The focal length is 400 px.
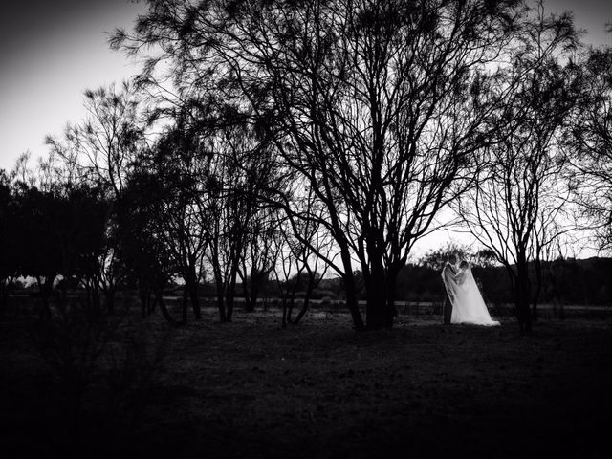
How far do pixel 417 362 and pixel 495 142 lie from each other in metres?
5.89

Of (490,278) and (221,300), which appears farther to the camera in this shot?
(490,278)

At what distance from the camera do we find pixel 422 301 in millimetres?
41312

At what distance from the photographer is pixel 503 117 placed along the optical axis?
10.7m

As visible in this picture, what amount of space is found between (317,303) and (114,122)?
25175mm

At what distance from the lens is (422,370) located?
7.02 metres

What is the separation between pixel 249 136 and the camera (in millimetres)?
10031

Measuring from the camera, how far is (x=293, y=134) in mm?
10867

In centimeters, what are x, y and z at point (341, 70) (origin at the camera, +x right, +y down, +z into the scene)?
(96, -428, 1070)

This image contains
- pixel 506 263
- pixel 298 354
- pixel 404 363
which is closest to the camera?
pixel 404 363

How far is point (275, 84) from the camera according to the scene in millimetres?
9914

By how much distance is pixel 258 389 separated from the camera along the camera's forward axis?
18.9 ft

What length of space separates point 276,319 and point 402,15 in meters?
15.2

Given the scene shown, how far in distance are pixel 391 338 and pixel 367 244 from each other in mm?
2800

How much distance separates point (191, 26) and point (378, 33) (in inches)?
186

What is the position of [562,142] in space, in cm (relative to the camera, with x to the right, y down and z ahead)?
(841, -284, 1305)

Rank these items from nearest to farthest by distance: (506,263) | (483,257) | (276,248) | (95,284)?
(506,263)
(95,284)
(276,248)
(483,257)

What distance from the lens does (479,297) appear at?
650 inches

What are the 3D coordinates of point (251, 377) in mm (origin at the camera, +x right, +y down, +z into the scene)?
(-917, 2464, 6645)

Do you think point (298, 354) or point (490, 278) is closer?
point (298, 354)

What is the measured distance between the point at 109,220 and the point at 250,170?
11.1 metres

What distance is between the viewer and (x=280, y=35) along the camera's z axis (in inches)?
402
